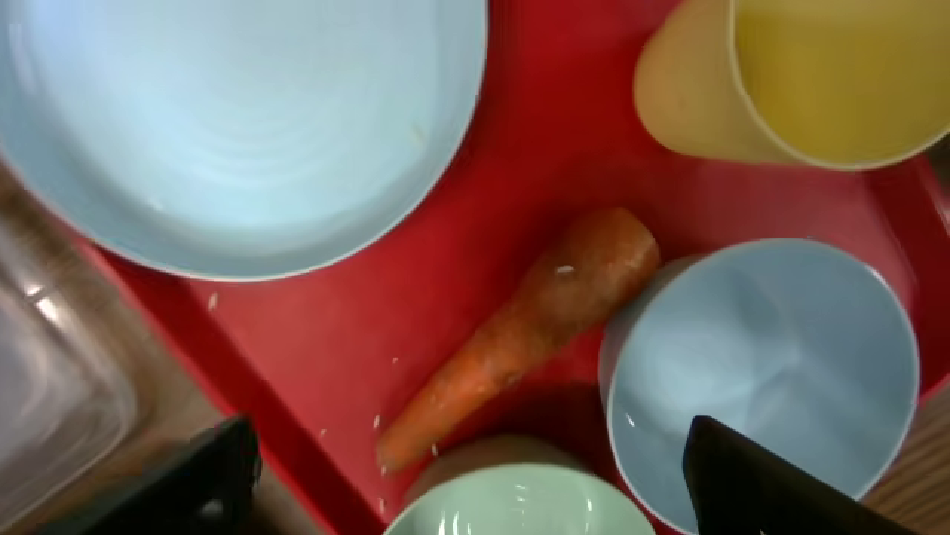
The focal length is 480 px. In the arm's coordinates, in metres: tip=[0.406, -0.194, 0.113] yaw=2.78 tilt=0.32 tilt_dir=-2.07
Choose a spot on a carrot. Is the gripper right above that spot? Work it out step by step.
Carrot: at (523, 330)
Where the gripper would land: (461, 310)
Gap right in the image ≈ 0.022 m
Gap up in the image ≈ 0.000 m
Image right, in the arm's axes = (cos(yaw), sin(yaw)) = (cos(2.78), sin(2.78)) = (-0.935, 0.354)
Image up, in the arm's axes = (-sin(yaw), cos(yaw)) = (-0.354, -0.935)
Move = gap right × image right + gap up × image up = 0.022 × (-0.935, 0.354) + 0.000 × (-0.354, -0.935) = (-0.021, 0.008) m
Target = tip + move = (0.406, -0.194) + (-0.021, 0.008) = (0.385, -0.186) m
Length of the move = √((-0.021)² + 0.008²) = 0.022 m
Lined up (within 0.02 m)? 0.022 ≥ 0.02, so no
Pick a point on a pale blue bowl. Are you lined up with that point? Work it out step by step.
Pale blue bowl: at (757, 373)
Where the gripper would land: (461, 310)
Gap right in the image ≈ 0.136 m
Gap up in the image ≈ -0.030 m
Image right, in the arm's axes = (cos(yaw), sin(yaw)) = (cos(2.78), sin(2.78)) = (-0.935, 0.354)
Image up, in the arm's axes = (-sin(yaw), cos(yaw)) = (-0.354, -0.935)
Move = gap right × image right + gap up × image up = 0.136 × (-0.935, 0.354) + (-0.030) × (-0.354, -0.935) = (-0.117, 0.076) m
Target = tip + move = (0.406, -0.194) + (-0.117, 0.076) = (0.289, -0.118) m
Length of the move = √((-0.117)² + 0.076²) = 0.140 m
Lined up (within 0.02 m)? 0.140 ≥ 0.02, so no
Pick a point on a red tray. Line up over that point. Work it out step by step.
Red tray: at (512, 179)
Where the gripper would land: (461, 310)
Gap right in the image ≈ 0.021 m
Gap up in the image ≈ 0.056 m
Image right, in the arm's axes = (cos(yaw), sin(yaw)) = (cos(2.78), sin(2.78)) = (-0.935, 0.354)
Image up, in the arm's axes = (-sin(yaw), cos(yaw)) = (-0.354, -0.935)
Move = gap right × image right + gap up × image up = 0.021 × (-0.935, 0.354) + 0.056 × (-0.354, -0.935) = (-0.039, -0.045) m
Target = tip + move = (0.406, -0.194) + (-0.039, -0.045) = (0.367, -0.239) m
Length of the move = √((-0.039)² + (-0.045)²) = 0.060 m
Lined up before the move (within 0.02 m)? 0.060 ≥ 0.02, so no
